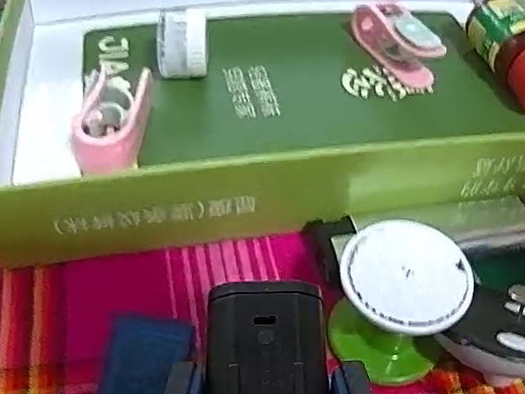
Q: If the camera panned right, would the green box at (54,214)'s distance from the centre of the view grow?
A: yes
Q: To drop the white round disc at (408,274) out of the shot soonest, which way should the camera pan, right or left?
A: left
Q: Cropping away the half of the image without the white round disc, which half would be kept, right or left?
A: right
Q: Moving the green box at (54,214) away from the photo's centre by pulling: which side is the puller on, left or right?
A: left
